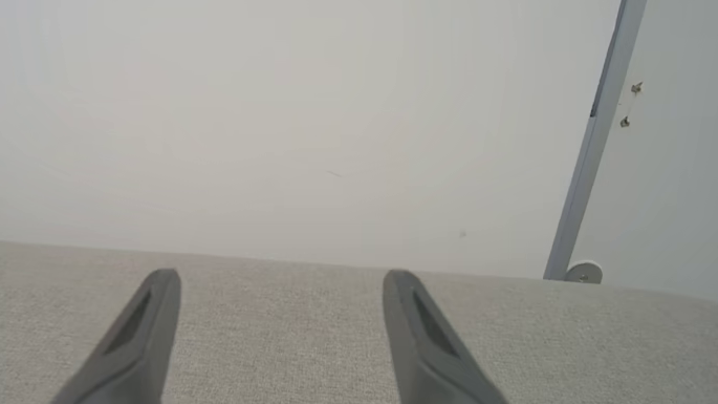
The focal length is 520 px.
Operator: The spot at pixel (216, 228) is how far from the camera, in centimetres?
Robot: I'd say 59.0 centimetres.
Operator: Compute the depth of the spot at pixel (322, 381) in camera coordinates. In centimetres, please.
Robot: Its depth is about 29.2 centimetres.
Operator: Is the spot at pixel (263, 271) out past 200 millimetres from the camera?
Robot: yes
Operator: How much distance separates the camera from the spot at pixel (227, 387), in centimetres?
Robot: Roughly 27.9 centimetres.
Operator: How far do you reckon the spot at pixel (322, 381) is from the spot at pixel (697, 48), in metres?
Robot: It's about 0.526 metres.
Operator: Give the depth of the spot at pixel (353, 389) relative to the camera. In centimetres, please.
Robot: Depth: 28.9 centimetres.
